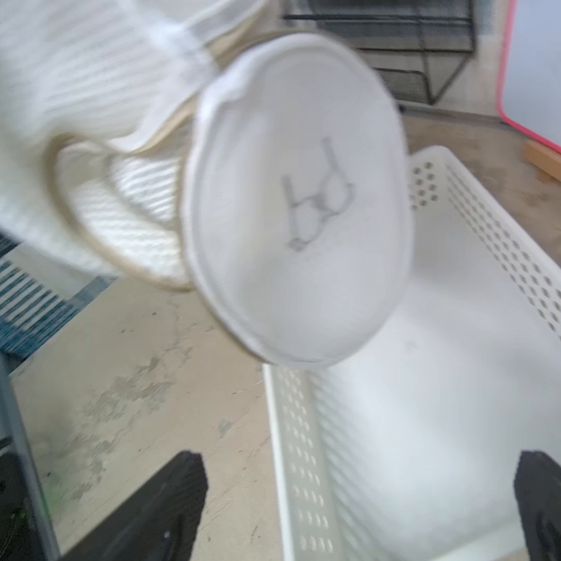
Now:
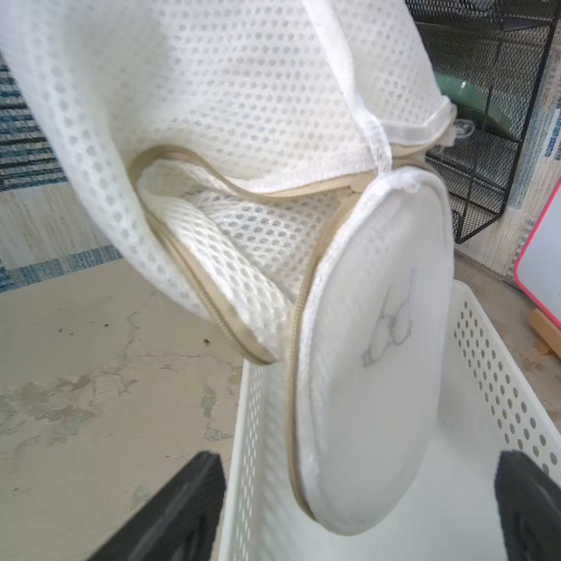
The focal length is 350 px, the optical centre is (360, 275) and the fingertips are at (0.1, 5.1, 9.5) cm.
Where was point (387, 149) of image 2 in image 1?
[201, 56]
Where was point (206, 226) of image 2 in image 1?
[109, 200]
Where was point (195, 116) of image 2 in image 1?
[54, 101]
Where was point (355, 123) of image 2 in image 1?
[157, 45]
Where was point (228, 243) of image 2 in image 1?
[129, 209]
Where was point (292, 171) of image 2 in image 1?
[154, 111]
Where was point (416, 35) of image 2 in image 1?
out of view
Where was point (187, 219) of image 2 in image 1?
[93, 200]
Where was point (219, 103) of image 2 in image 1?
[61, 77]
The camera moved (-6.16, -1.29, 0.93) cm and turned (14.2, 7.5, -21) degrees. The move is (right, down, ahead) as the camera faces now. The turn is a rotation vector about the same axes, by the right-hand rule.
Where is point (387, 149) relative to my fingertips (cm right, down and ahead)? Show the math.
In image 1: (201, 56)
Lens distortion: small
Corrected for the turn = (201, 56) rotated by (-14.2, -7.5, 21) degrees = (238, 109)
Parallax in x = 238 - 387 = -149 px
Pixels from centre = 238 - 360 = -122 px
Depth = (focal length × move right - pixels from centre × move ahead) / parallax = (350 × (-6.16) - (-122) × 0.93) / (-149) = (-2156 - (-113.46)) / (-149) = -2042.54 / (-149) = 13.7 cm
Right of the camera ≈ 1.1 cm
Down from the camera ≈ -4.6 cm
Offset = (right, down, depth) - fingertips = (1.1, -4.6, 13.7) - (0.1, 5.1, 9.5) = (1.0, -9.7, 4.2) cm
Between the fingers? no
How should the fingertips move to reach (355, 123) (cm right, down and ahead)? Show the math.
In image 1: (157, 45)
Lens distortion: small
Corrected for the turn = (157, 45) rotated by (-14.2, -7.5, 21) degrees = (204, 84)
Parallax in x = 204 - 355 = -151 px
Pixels from centre = 204 - 360 = -156 px
Depth = (focal length × move right - pixels from centre × move ahead) / parallax = (350 × (-6.16) - (-156) × 0.93) / (-151) = (-2156 - (-145.08)) / (-151) = -2010.92 / (-151) = 13.3 cm
Right of the camera ≈ -0.2 cm
Down from the camera ≈ -5.4 cm
Offset = (right, down, depth) - fingertips = (-0.2, -5.4, 13.3) - (0.1, 5.1, 9.5) = (-0.3, -10.5, 3.8) cm
Between the fingers? no
